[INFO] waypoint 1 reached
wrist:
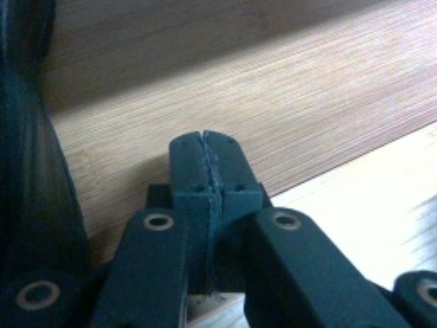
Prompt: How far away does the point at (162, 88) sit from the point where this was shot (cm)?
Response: 13.4 centimetres

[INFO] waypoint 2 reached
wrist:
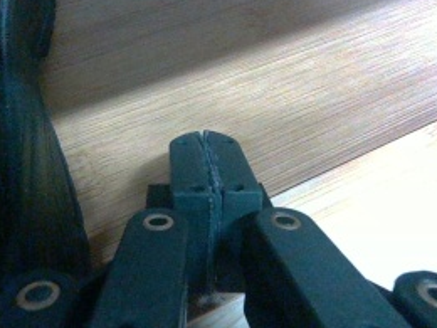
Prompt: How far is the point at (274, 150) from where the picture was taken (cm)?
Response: 12.5 centimetres

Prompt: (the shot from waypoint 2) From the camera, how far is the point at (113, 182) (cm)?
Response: 11.3 centimetres

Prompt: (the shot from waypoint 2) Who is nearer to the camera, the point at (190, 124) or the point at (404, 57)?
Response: the point at (190, 124)

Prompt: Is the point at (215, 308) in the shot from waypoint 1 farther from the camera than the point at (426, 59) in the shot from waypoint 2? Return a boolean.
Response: false

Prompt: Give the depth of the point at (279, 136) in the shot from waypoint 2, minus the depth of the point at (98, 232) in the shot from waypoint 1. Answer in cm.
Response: 3.1 centimetres

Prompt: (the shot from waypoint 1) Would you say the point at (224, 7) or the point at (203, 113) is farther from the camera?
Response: the point at (224, 7)

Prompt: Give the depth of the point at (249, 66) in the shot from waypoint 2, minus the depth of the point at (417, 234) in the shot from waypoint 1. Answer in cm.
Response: 2.6 centimetres

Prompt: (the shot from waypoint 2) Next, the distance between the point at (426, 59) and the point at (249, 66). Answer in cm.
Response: 7.0 centimetres

